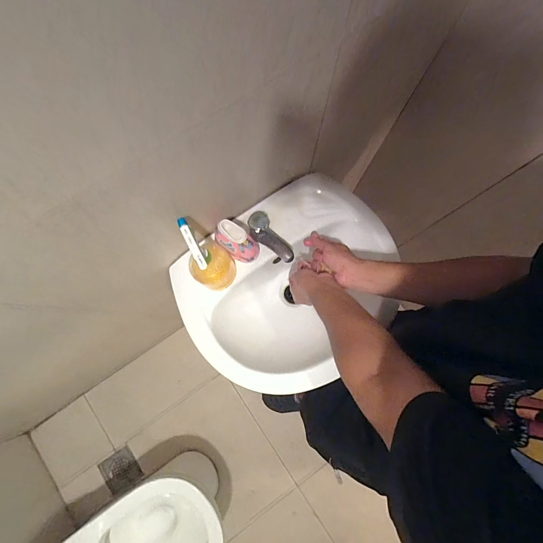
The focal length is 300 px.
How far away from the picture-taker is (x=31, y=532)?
1.163 metres

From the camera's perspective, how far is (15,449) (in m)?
1.251

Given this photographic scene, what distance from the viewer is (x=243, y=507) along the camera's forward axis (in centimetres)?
138.5

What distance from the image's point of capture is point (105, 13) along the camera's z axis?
21.8 cm

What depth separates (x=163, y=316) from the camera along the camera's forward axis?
1057 mm

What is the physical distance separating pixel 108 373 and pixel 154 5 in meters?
1.530

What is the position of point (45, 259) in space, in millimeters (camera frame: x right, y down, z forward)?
(-322, -17, 423)

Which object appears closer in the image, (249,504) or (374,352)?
(374,352)

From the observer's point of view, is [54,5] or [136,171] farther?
[136,171]

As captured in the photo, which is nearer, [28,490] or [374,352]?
[374,352]

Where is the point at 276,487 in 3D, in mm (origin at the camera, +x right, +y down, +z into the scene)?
(25, 1011, 1384)

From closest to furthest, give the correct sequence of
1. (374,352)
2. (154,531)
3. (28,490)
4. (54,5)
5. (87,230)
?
(54,5) → (374,352) → (87,230) → (154,531) → (28,490)

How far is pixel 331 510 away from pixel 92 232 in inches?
60.91

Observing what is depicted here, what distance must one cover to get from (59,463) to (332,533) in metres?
1.261

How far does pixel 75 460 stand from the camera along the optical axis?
1347 mm

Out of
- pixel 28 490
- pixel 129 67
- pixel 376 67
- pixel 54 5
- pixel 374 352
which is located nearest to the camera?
pixel 54 5

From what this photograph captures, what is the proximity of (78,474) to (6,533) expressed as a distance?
26.6cm

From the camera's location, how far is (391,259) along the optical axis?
68.9cm

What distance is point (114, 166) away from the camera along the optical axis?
0.349 metres

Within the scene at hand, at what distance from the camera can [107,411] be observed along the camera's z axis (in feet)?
4.635

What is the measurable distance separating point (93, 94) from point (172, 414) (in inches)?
58.03

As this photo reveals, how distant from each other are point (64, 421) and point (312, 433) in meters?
1.250

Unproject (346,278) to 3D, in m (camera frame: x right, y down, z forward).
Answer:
(0.145, 0.014, 0.572)
